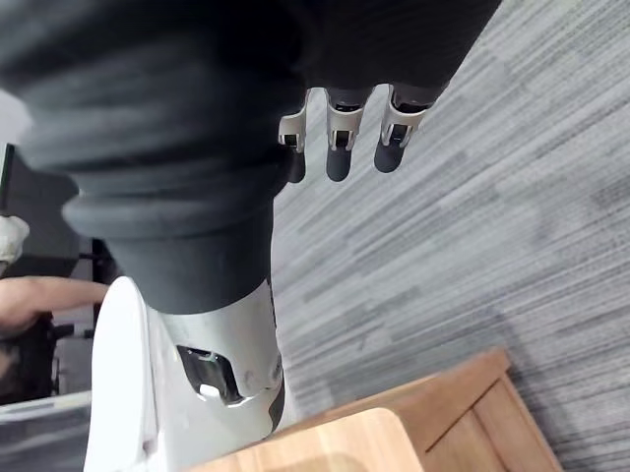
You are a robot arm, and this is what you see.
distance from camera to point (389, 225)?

68 cm

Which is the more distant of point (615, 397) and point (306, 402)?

point (306, 402)

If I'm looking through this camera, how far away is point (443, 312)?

58 cm

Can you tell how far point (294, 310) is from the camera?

87 cm

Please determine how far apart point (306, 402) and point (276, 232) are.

50 cm

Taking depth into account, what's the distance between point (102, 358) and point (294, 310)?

50 cm

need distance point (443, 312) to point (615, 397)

25 cm

